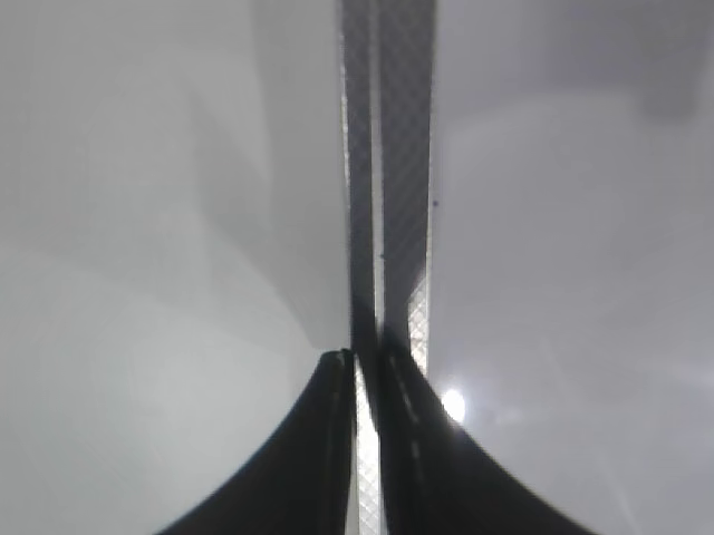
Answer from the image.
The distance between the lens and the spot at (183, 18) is 0.117 metres.
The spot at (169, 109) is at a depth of 0.125 metres.
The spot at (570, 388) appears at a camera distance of 0.155 metres.
